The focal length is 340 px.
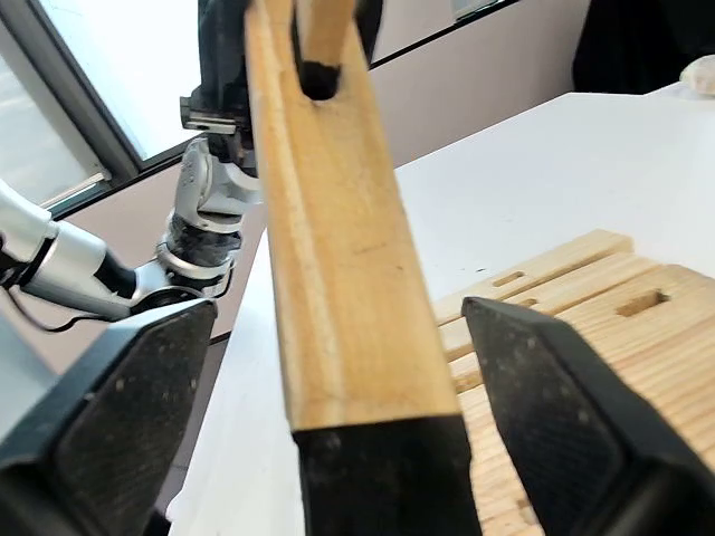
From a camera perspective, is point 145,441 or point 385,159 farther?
point 385,159

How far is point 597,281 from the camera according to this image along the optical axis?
27.9 centimetres

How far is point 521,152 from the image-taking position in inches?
24.13

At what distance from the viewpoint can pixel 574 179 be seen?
0.463m

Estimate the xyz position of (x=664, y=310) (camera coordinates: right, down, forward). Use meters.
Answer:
(0.215, 0.016, 0.231)

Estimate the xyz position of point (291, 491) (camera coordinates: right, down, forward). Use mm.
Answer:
(-44, 154, 256)

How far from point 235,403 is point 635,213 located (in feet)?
1.532

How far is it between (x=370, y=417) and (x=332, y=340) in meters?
0.018

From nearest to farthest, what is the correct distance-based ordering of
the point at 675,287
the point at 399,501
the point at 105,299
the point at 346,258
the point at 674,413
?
the point at 399,501
the point at 346,258
the point at 674,413
the point at 675,287
the point at 105,299

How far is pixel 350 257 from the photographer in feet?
0.285

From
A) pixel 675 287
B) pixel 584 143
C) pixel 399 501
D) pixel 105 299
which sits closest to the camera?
pixel 399 501

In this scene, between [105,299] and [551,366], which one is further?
[105,299]

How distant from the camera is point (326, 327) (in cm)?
7.8

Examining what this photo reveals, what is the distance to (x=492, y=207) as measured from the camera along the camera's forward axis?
491mm

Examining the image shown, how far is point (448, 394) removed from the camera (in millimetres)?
74

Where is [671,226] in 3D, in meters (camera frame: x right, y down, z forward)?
(0.308, -0.059, 0.322)

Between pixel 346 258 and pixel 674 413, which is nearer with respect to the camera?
pixel 346 258

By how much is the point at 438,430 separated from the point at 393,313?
2.7cm

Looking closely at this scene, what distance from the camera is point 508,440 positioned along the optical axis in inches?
3.23

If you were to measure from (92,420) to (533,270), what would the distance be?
0.345 metres

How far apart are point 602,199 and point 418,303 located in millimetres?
436

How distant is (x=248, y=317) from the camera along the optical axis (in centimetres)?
50.4

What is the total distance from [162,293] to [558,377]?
392 millimetres
